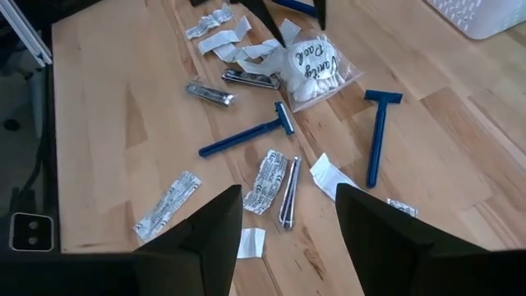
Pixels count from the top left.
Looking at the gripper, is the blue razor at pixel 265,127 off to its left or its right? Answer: left
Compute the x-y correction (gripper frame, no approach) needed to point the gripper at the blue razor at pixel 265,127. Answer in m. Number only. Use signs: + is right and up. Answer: -0.014, -0.032
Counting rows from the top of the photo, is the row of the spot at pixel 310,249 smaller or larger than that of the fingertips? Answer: larger
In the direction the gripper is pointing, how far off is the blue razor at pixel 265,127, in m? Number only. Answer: 0.206
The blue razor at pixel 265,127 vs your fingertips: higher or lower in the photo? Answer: higher
